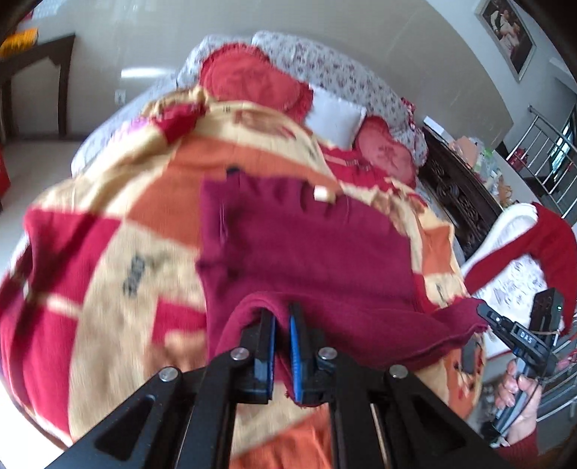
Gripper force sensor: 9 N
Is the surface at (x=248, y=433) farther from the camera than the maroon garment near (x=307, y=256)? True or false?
false
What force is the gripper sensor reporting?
9 N
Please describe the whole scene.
A bedroom is seen from above, with a long-sleeved maroon garment spread out on a bed covered by a patterned cream, orange and red blanket. Pillows and red cushions sit at the head of the bed, with a cluttered dark wooden piece of furniture beside it. Black tripod-like legs stand in the foreground, and a hand on the right holds a black gripper device near one sleeve.
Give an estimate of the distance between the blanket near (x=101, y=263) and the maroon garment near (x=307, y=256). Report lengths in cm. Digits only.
27.2
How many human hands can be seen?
One human hand can be seen, at the right side of the photo.
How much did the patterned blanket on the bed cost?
I can't tell what the blanket cost from a photo.
